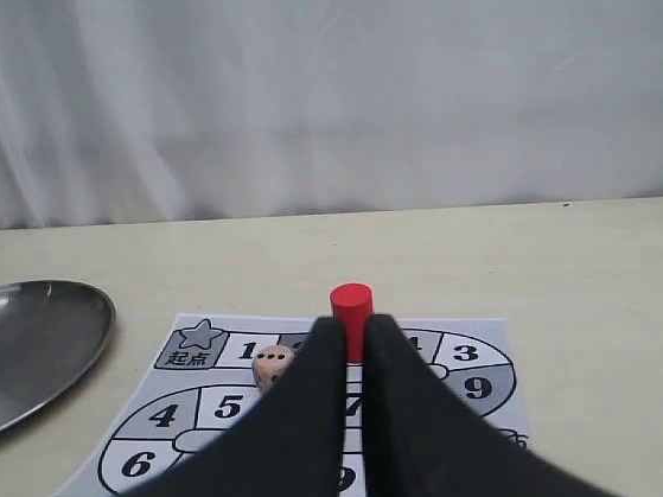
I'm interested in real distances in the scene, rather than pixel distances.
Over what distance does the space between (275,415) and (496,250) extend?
55.9 cm

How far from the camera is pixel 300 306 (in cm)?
55.4

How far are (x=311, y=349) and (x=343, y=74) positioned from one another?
1.936 feet

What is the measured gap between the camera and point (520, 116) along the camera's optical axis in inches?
25.59

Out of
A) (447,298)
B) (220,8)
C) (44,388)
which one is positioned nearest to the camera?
(44,388)

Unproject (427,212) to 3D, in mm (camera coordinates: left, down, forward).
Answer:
(-117, -43, 710)

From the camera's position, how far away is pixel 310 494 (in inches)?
2.27

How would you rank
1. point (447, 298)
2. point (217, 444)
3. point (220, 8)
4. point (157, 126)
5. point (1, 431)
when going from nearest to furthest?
point (217, 444) → point (1, 431) → point (447, 298) → point (220, 8) → point (157, 126)

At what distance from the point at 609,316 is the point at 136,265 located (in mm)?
491

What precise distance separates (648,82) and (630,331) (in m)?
0.297

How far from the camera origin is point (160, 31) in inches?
25.69

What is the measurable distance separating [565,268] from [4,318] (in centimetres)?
55.1

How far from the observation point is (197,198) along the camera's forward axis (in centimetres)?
76.0

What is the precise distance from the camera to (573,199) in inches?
27.28

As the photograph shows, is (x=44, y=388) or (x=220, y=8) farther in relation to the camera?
(x=220, y=8)

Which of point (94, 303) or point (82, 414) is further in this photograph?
point (94, 303)

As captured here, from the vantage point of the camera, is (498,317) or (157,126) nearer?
(498,317)

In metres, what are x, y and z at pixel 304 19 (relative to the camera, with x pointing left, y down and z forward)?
(0.030, -0.248, 0.625)

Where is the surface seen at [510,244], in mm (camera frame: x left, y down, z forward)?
(-188, -4, 614)

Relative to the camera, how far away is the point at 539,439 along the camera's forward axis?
1.261 ft

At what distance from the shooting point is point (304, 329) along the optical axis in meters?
0.523

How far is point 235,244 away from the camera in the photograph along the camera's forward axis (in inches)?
27.18

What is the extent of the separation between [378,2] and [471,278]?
301mm
